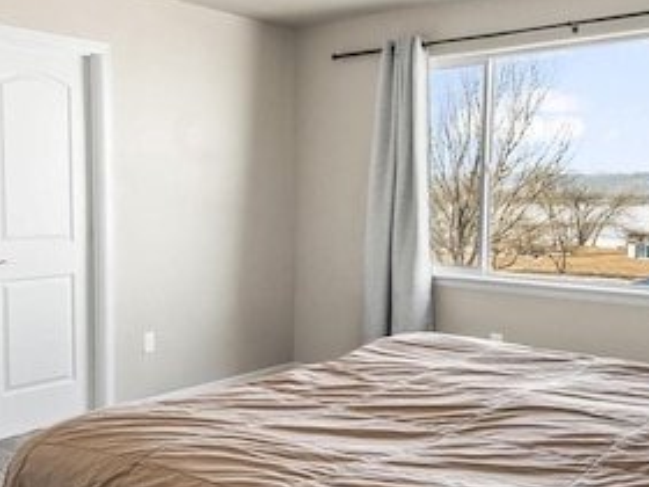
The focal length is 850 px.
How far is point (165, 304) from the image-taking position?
16.1 ft

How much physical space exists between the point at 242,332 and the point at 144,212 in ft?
3.58

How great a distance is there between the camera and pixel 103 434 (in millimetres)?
1980

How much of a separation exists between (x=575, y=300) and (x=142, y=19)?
2.78 metres

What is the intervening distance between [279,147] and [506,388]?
3354mm

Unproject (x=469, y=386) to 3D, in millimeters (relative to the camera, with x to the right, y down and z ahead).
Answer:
(428, 427, 2537)

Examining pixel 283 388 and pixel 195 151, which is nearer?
pixel 283 388

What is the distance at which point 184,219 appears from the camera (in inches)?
196

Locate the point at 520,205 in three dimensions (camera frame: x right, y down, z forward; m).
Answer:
(1.11, -0.21, 4.92)

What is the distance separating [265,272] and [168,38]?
160cm

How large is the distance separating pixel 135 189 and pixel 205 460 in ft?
10.2

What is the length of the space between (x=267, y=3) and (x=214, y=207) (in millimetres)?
1222

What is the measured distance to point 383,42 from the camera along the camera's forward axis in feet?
16.9

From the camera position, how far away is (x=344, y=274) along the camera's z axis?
5466 mm

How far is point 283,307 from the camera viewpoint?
568cm

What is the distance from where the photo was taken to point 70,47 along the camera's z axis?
4353 millimetres

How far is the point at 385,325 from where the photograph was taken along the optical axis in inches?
200

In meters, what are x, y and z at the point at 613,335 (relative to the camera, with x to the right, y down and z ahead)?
(1.47, 0.47, 4.42)

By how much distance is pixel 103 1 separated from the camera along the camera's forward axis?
176 inches

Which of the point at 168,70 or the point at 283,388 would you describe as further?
the point at 168,70

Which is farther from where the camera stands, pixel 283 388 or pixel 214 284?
pixel 214 284
